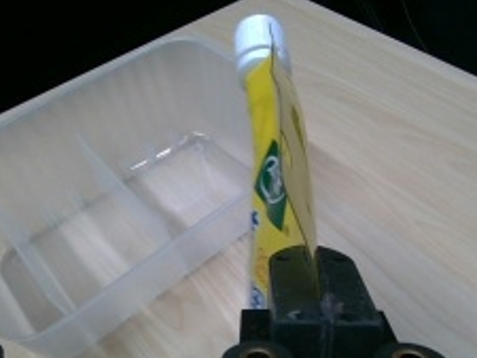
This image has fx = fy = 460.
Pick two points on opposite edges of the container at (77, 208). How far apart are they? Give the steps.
True span ~ 16.6 cm
Edges: (40, 98), (155, 295)
Span in the image = sqrt((155 - 40)**2 + (295 - 98)**2) = 228 px
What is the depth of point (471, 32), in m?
1.27
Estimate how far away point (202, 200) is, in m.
0.38
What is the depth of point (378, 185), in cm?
37.0
